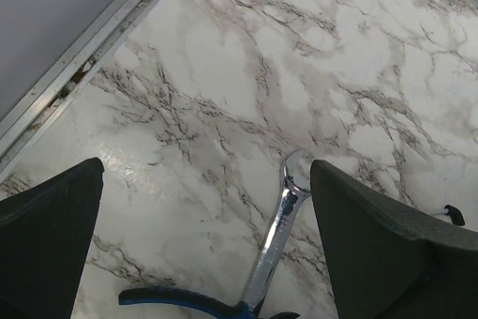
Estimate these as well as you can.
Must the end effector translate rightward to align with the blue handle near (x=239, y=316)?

yep

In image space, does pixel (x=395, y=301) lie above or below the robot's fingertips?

below

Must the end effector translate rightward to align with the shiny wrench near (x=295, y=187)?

yep

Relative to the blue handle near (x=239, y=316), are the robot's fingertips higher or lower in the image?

higher

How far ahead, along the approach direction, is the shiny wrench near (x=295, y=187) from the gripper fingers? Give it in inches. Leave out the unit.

3.8

